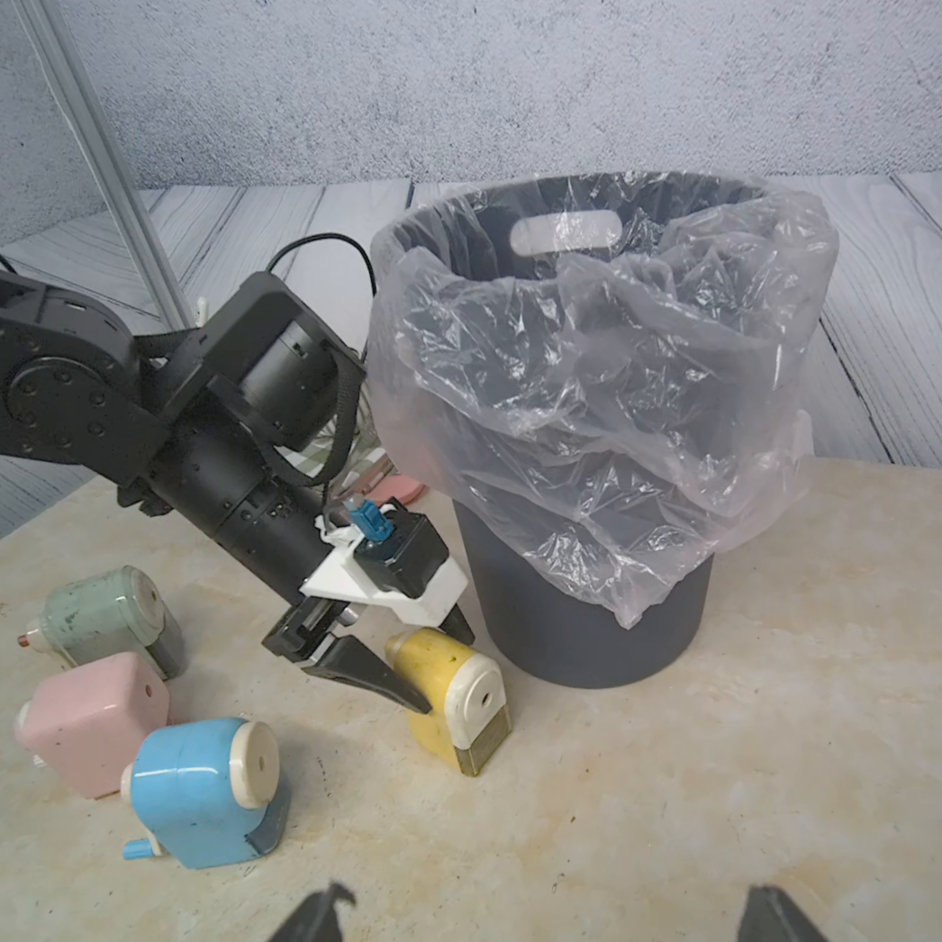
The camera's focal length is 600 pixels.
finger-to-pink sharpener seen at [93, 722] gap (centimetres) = 40.9
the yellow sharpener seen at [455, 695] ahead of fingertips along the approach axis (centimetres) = 22.2
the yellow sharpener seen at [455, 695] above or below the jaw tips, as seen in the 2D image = above
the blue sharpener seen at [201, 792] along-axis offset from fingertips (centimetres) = 18.6
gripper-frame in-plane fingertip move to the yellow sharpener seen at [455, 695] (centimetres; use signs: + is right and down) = (-5.8, 13.9)
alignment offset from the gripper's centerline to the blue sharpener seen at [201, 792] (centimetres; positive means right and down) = (-19.8, 17.4)
